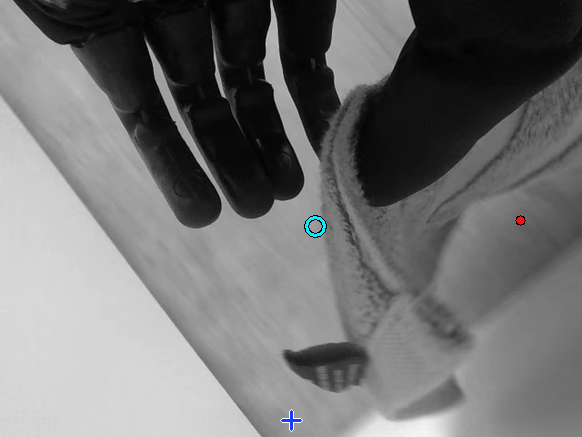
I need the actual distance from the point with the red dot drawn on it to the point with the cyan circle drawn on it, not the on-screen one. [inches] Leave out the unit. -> 13.0
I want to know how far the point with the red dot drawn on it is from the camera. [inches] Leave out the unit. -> 22.4
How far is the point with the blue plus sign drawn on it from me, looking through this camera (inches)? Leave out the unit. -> 22.5
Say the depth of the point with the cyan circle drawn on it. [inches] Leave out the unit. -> 23.1
